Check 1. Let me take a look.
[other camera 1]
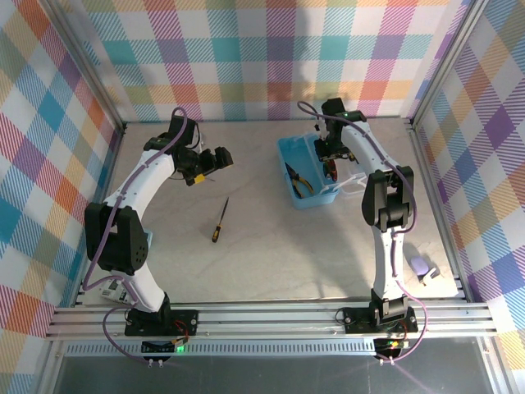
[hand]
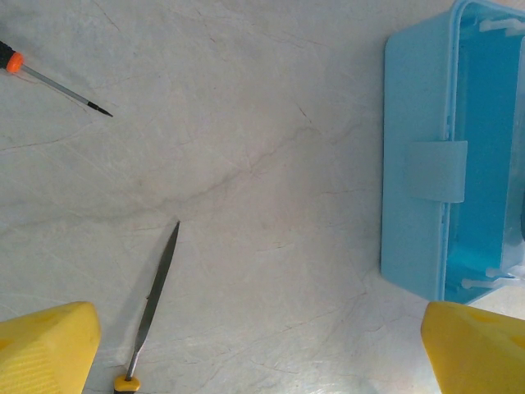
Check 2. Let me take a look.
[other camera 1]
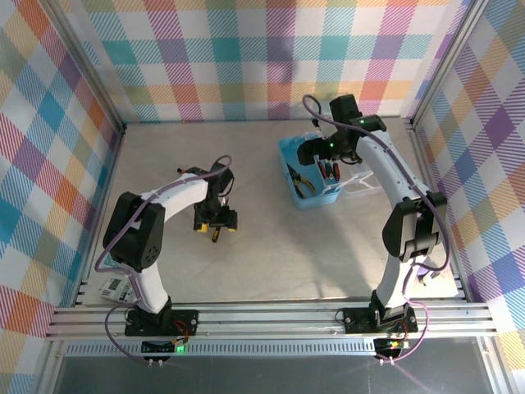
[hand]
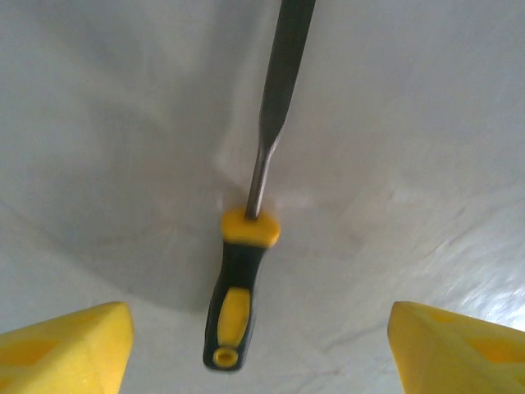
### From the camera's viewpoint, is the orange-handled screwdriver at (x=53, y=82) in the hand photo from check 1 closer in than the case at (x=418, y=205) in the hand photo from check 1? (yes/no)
yes

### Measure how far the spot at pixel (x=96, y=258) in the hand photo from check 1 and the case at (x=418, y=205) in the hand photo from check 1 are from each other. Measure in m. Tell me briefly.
roughly 0.263 m

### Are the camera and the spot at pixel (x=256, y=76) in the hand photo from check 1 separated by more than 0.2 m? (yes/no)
yes

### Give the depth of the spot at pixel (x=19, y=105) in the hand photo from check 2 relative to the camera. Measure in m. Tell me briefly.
I'd say 0.080 m.

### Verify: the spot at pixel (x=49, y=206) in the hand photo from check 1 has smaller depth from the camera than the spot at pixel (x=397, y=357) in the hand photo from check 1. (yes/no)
yes

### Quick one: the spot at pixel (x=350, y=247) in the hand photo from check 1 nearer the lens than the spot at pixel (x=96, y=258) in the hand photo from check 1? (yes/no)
no

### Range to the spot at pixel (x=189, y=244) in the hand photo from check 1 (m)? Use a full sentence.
The camera is 0.237 m from the spot at pixel (x=189, y=244) in the hand photo from check 1.

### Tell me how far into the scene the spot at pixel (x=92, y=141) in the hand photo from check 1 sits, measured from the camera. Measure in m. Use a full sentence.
The spot at pixel (x=92, y=141) in the hand photo from check 1 sits about 0.197 m away.

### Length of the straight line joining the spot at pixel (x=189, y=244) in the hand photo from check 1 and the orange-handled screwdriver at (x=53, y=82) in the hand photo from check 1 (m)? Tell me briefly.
Approximately 0.133 m.

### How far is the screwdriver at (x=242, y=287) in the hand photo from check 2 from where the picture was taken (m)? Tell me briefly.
0.097 m.

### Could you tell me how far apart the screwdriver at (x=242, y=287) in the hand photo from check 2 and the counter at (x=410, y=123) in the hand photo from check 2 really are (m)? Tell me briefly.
That's roughly 0.066 m.

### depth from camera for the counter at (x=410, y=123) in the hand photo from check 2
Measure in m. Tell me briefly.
Around 0.086 m.

